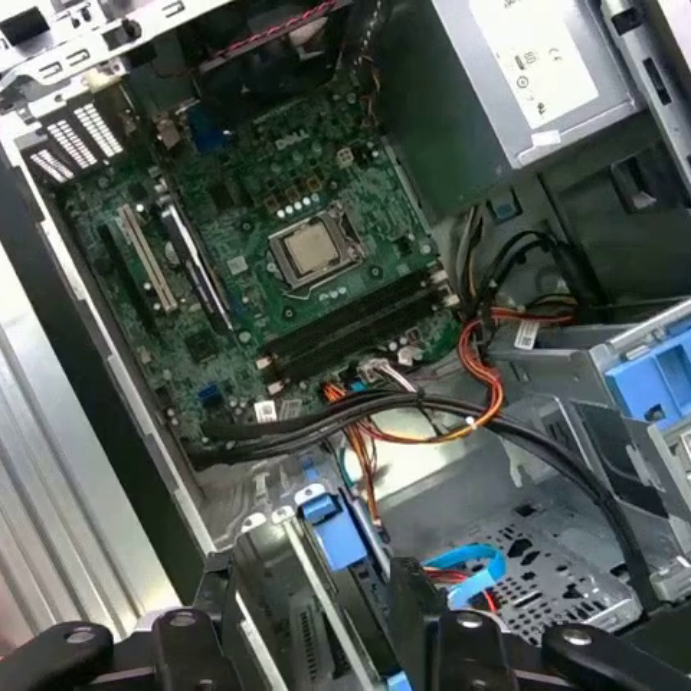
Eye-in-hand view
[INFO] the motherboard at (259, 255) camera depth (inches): 17.6
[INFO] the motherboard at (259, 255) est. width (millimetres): 246
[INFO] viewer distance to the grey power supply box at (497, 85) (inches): 12.1
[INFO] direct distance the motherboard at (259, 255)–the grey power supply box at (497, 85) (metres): 0.205
